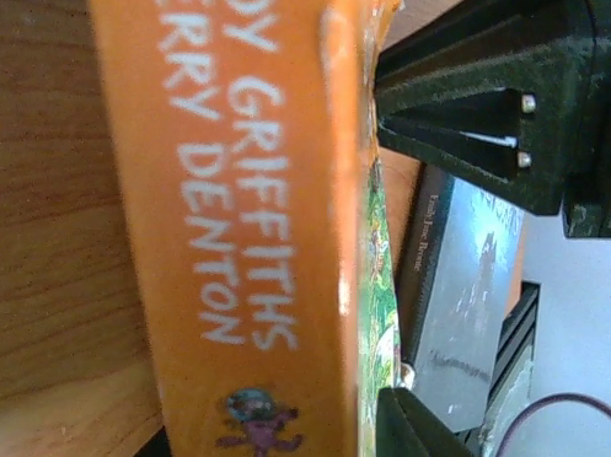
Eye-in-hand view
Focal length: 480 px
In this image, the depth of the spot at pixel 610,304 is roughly 50 cm.
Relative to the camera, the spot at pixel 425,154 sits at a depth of 17 cm.
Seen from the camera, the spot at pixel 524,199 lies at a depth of 16 cm.
